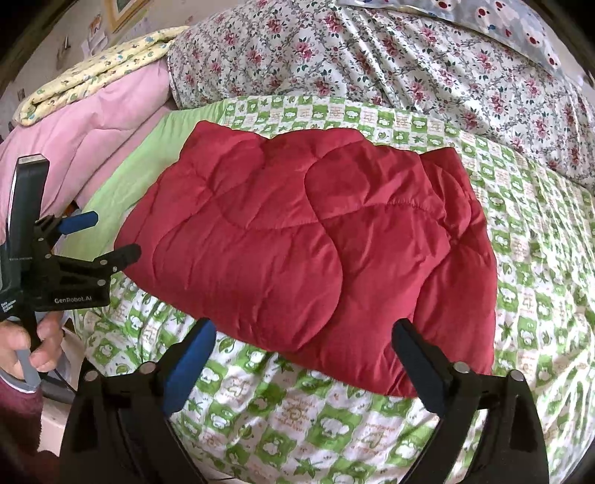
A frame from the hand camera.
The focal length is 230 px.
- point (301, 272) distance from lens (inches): 7
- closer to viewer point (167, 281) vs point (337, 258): point (337, 258)
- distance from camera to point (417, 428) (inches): 6
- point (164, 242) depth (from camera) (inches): 9
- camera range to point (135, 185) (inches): 19
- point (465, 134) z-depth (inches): 14
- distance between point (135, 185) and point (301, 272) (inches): 23
